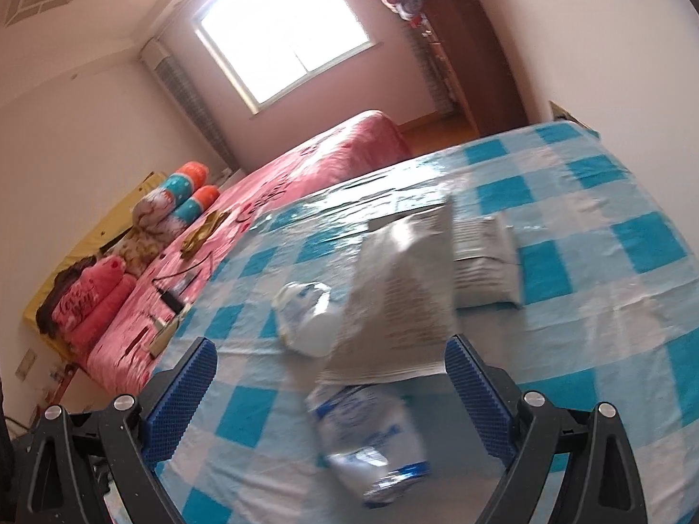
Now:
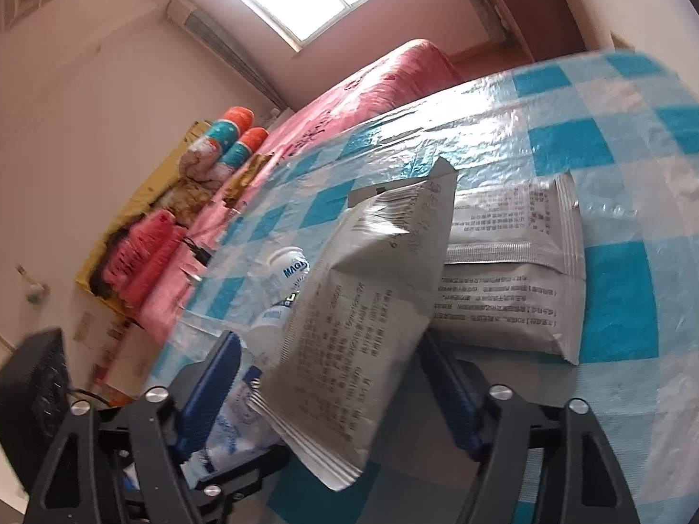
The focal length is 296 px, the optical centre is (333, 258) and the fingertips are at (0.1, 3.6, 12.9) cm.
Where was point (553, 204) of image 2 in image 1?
[495, 227]
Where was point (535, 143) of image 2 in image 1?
[481, 195]
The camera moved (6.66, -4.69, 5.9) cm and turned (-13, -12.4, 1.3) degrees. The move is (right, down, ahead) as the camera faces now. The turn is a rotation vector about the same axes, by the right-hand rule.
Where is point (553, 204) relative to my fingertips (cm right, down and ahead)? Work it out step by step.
In image 1: (495, 227)
Lens distortion: noticeable, but triangulation still works here
Without the rotation = (495, 227) rotated by (13, 12.4, -1.3) degrees = (603, 139)
Parallax in y = 139 - 204 = -65 px
Pixels from centre = 139 - 258 = -119 px
Depth = (focal length * move down - pixels from centre * move ahead) / parallax = (296 * (-4.69) - (-119) * 5.9) / (-65) = (-1388.24 - (-702.1)) / (-65) = -686.14 / (-65) = 10.6 cm
Right of the camera ≈ 10.1 cm
Down from the camera ≈ -2.5 cm
Offset = (right, down, depth) - fingertips = (10.1, -2.5, 10.6) - (0.1, 3.6, 12.9) = (10.0, -6.1, -2.3) cm
Would the fingertips close on that exact spot? no
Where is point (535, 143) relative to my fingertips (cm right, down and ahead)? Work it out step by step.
In image 1: (481, 195)
Lens distortion: too large to triangulate
Depth by eye ≈ 15.6 cm
Right of the camera ≈ 13.8 cm
Down from the camera ≈ -7.9 cm
Offset = (right, down, depth) - fingertips = (13.8, -7.9, 15.6) - (0.1, 3.6, 12.9) = (13.7, -11.5, 2.7) cm
Would the fingertips close on that exact spot? no
